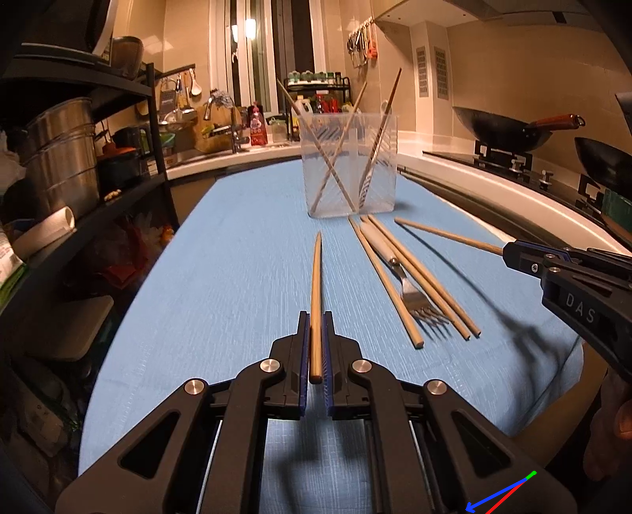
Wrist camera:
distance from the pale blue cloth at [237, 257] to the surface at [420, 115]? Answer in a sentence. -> From the pale blue cloth at [237, 257] to the surface at [420, 115] it is 122.2 centimeters.
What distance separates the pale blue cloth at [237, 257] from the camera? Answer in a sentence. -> The scene depth at the pale blue cloth at [237, 257] is 27.3 centimeters.
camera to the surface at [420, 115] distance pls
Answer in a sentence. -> The z-distance from the camera to the surface at [420, 115] is 102.0 centimeters.
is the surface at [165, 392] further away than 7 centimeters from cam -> Yes.
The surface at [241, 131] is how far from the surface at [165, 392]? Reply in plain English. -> Straight-line distance, the surface at [165, 392] to the surface at [241, 131]: 141.7 centimeters.
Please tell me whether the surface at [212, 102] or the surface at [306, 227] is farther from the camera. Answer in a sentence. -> In terms of distance to the camera, between the surface at [212, 102] and the surface at [306, 227] the larger belongs to the surface at [212, 102].
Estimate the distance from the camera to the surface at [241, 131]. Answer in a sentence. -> The surface at [241, 131] lies at roughly 122.9 centimeters from the camera.
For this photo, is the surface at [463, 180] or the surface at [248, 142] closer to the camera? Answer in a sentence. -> For the surface at [463, 180] versus the surface at [248, 142], closer to the camera is the surface at [463, 180].
